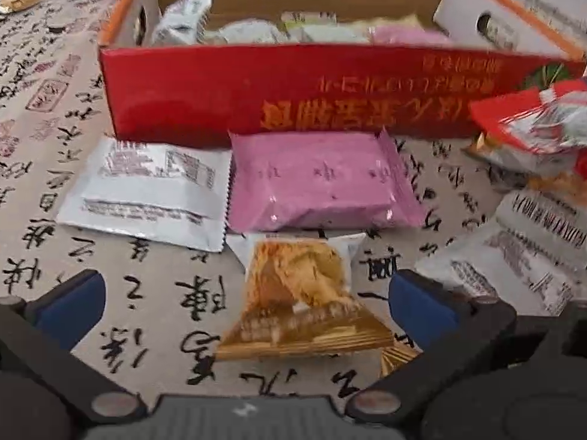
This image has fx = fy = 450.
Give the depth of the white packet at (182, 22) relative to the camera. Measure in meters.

0.257

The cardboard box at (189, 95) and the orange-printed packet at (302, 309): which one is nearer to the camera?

orange-printed packet

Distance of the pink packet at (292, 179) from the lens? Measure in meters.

0.219

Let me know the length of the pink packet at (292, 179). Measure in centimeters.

8.9

